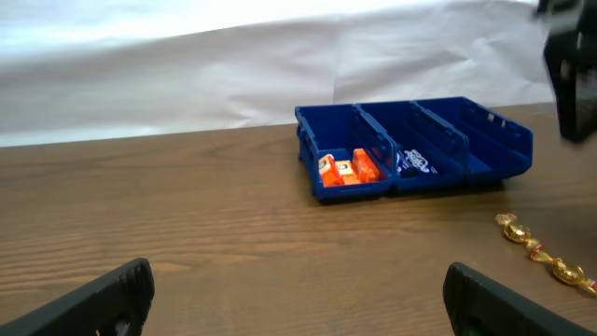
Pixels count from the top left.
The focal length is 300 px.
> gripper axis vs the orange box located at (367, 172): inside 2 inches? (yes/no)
No.
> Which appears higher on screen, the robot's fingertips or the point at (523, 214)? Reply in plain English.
The point at (523, 214) is higher in the picture.
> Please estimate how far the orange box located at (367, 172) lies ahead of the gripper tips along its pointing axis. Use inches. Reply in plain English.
About 11.7 inches.
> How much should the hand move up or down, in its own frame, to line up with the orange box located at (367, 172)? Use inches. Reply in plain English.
Move the gripper 4.4 inches down.
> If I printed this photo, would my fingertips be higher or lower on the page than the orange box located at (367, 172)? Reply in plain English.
In the photo, the fingertips appear lower than the orange box located at (367, 172).
